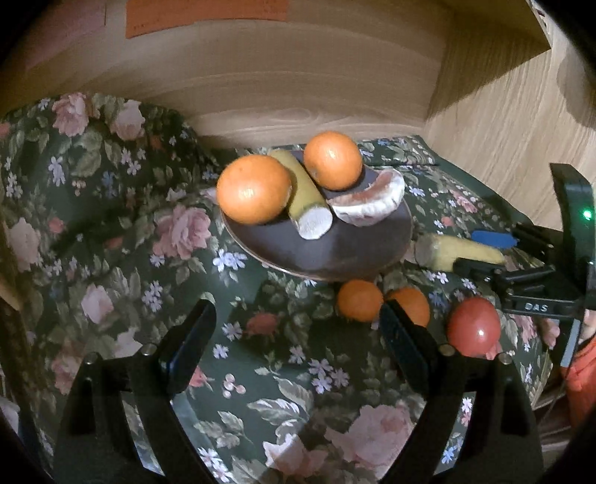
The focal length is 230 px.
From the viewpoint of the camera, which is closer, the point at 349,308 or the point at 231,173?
the point at 349,308

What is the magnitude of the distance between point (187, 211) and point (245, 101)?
0.577 ft

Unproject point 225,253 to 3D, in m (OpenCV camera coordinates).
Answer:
(-0.062, 0.011, 0.189)

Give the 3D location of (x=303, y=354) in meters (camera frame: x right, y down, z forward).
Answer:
(0.004, 0.076, 0.139)

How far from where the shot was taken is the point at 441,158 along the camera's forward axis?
0.374 m

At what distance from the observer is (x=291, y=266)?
172mm

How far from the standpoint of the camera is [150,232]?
7.37 inches

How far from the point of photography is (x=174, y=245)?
18.8 centimetres

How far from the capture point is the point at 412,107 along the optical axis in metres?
0.353

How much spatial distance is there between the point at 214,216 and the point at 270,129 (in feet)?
0.592

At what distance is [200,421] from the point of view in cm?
9.6

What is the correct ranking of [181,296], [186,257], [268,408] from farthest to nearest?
[186,257], [181,296], [268,408]

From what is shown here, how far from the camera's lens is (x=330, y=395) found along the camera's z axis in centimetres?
12.1

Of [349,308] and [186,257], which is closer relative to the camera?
[349,308]

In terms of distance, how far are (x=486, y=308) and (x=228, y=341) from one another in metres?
0.194

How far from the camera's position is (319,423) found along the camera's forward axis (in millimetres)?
106

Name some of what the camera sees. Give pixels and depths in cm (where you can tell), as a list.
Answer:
- orange sleeve (581,369)
- dark plate (317,257): 19.2 cm
- red round fruit (473,328): 12.2 cm
- peeled pink citrus segment (373,201): 21.2 cm

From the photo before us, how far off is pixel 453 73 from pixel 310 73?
286 millimetres
